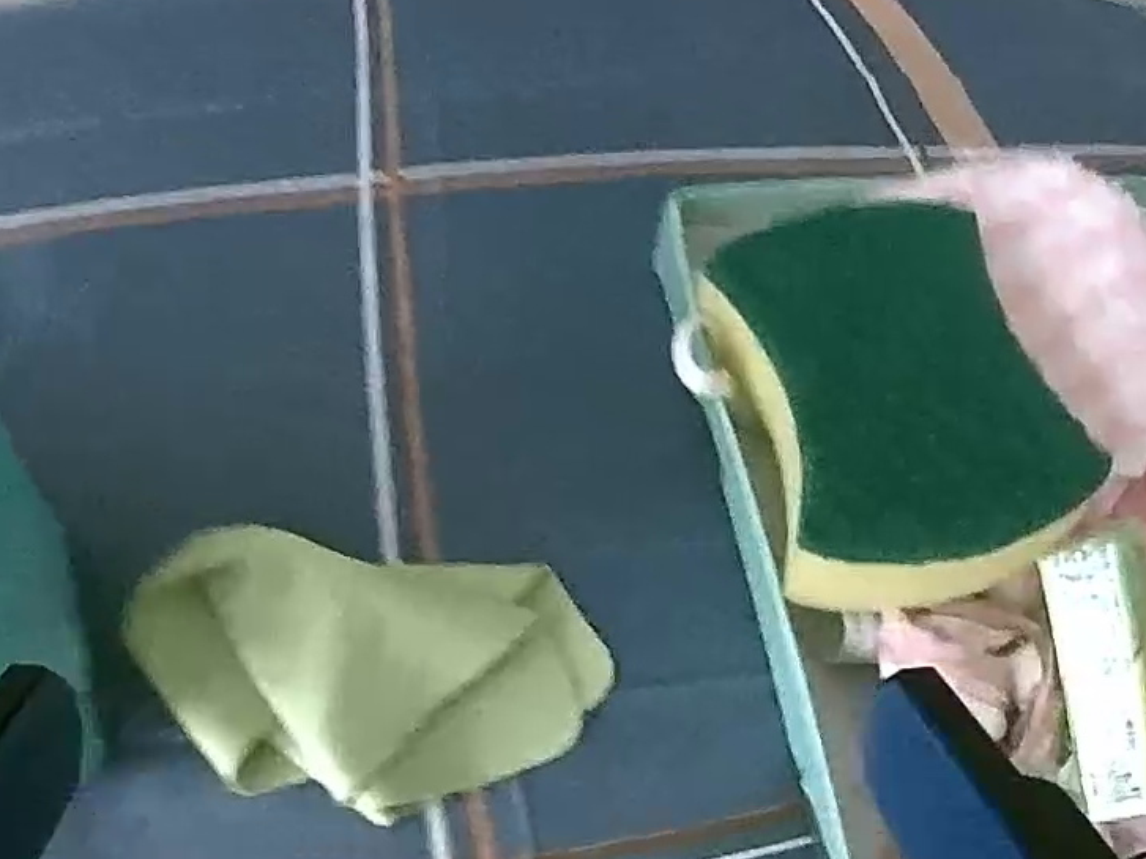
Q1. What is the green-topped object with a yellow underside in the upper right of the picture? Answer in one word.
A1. Sponge

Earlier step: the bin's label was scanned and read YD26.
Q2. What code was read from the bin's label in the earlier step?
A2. The code read from the bin's label was YD26.

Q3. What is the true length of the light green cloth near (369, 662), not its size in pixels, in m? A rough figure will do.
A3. Roughly 0.11 metres.

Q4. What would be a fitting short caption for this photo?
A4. Folded cloth beside a bin of household items

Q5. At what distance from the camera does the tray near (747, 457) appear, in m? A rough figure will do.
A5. Roughly 0.22 metres.

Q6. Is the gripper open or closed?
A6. Open

